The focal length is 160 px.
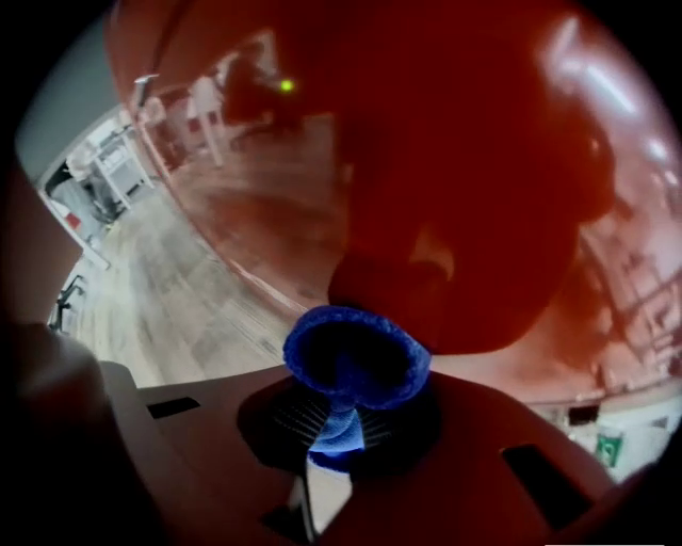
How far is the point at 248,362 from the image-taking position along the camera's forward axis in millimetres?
253

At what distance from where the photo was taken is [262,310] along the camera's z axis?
0.307 m

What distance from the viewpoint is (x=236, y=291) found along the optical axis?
0.330 meters

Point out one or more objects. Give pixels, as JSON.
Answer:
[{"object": "bunched blue cloth", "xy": [357, 358]}]

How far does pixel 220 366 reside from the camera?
0.802 ft

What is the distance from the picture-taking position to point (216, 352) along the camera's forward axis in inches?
10.16

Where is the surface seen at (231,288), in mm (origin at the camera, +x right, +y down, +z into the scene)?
(-264, 32, 335)

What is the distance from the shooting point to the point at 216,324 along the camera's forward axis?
11.37 inches

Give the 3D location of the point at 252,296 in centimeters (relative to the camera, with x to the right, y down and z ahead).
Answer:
(-20.1, 4.8, 32.3)

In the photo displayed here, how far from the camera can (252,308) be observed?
1.013 feet

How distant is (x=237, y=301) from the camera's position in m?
0.318
